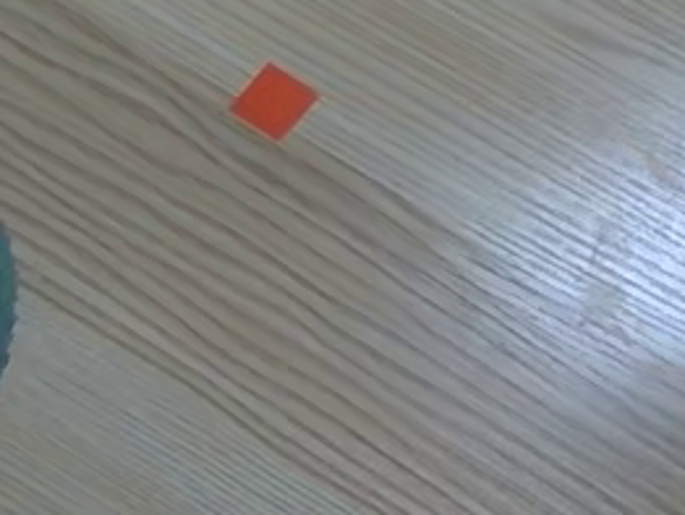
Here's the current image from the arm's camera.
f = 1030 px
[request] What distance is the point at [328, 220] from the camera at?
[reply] approx. 30.4 centimeters
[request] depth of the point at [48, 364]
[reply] approx. 29.0 centimeters
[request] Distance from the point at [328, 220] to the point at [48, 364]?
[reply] approx. 8.6 centimeters
